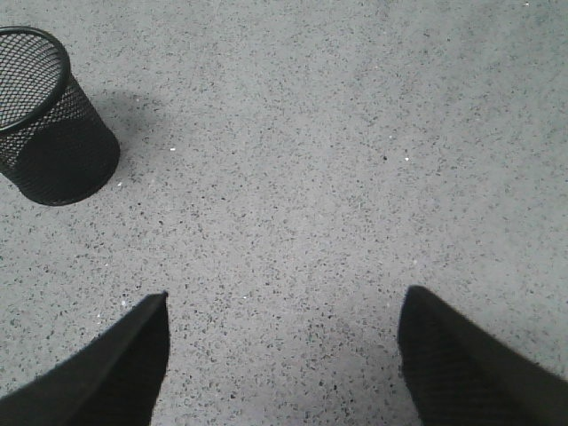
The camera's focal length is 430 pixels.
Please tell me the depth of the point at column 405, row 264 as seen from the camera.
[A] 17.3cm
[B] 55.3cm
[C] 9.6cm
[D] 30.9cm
[D]
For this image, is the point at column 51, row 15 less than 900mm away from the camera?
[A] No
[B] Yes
[B]
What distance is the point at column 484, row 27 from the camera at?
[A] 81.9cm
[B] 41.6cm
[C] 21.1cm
[B]
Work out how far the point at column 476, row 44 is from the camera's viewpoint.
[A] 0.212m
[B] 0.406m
[B]
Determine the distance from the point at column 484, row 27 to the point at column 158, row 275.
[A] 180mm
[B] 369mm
[B]
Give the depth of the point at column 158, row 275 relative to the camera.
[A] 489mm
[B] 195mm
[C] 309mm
[C]
